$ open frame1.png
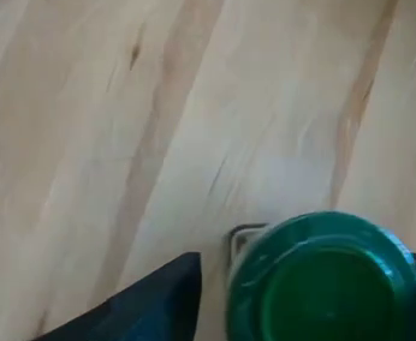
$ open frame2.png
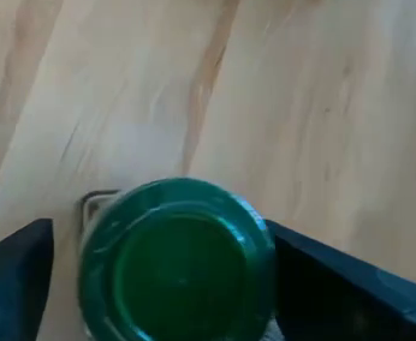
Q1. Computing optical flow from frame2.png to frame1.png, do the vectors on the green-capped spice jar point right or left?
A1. right

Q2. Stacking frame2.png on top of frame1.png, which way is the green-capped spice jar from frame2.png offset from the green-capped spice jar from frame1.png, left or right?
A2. left

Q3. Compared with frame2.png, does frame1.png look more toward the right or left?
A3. left

